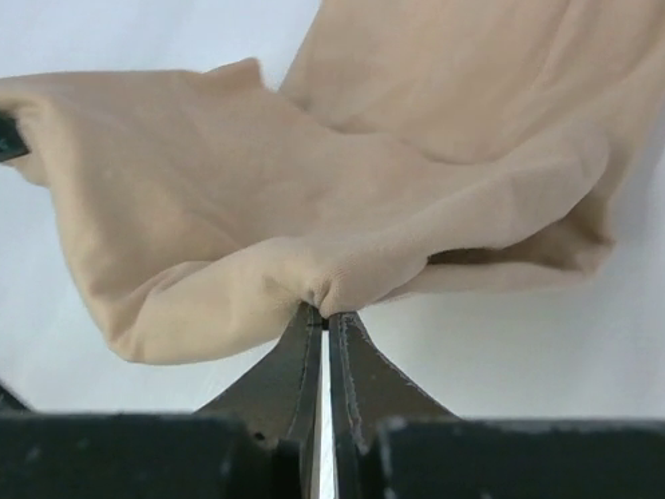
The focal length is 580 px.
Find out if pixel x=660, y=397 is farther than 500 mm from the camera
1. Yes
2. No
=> 2.
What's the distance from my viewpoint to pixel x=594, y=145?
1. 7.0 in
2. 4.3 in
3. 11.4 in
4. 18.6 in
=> 3.
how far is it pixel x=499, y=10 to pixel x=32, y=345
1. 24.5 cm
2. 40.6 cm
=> 2.
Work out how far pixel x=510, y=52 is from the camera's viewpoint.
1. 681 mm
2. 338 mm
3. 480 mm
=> 2.
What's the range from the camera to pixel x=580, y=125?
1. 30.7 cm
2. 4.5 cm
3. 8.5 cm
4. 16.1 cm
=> 1.
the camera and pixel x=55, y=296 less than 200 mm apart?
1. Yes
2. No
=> 2.
